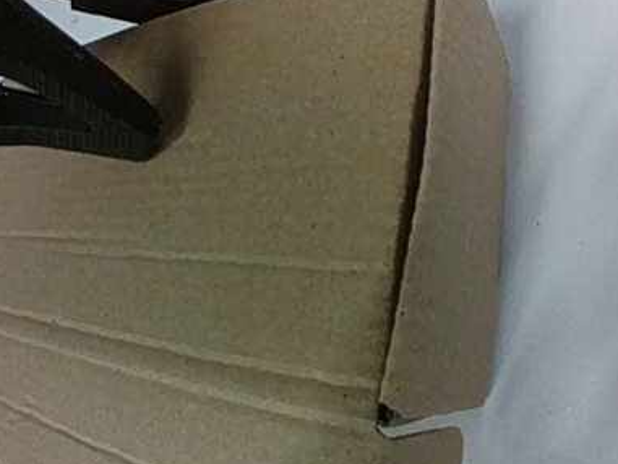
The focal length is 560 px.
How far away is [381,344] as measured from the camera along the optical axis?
8.9 cm

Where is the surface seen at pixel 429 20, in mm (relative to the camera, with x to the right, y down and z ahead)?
(22, -41, 100)

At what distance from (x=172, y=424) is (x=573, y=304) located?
95 mm

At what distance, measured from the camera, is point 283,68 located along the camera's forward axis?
0.370 ft

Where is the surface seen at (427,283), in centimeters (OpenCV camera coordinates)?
(2.0, 0.9, 9.4)

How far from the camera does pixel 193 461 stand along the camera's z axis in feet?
0.339

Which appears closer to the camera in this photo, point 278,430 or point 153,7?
point 278,430

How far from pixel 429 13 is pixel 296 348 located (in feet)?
0.222

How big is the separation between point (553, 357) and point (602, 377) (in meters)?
0.013

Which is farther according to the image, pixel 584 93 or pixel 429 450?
pixel 584 93

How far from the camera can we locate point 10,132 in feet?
0.419

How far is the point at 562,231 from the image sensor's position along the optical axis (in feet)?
0.421

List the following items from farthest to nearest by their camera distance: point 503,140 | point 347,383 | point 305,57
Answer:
point 503,140
point 305,57
point 347,383

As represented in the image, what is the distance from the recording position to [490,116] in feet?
0.406

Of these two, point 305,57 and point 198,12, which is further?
point 198,12

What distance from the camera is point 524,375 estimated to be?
124 millimetres

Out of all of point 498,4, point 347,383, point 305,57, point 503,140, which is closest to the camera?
point 347,383

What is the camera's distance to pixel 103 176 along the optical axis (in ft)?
0.455

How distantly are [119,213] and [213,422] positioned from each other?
0.057m

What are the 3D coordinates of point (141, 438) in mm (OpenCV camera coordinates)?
(-37, 44, 112)

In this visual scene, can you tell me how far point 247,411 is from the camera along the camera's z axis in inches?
3.91

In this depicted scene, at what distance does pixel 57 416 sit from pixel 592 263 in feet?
0.459

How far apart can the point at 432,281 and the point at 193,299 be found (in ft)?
0.159
